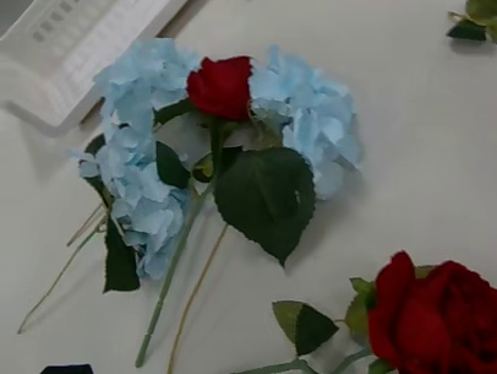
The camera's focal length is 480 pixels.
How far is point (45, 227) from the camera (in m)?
0.66
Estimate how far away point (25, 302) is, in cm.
59.2
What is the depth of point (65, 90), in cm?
83.3
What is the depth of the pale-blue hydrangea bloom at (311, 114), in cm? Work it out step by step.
Real size ≈ 12.2 cm
Edges: (268, 58), (351, 166)
Size in the image = sqrt((351 - 268)^2 + (166 - 58)^2) = 136 px
Depth = focal length * real size / size in the image = 480 * 12.2 / 136 = 43.1 cm
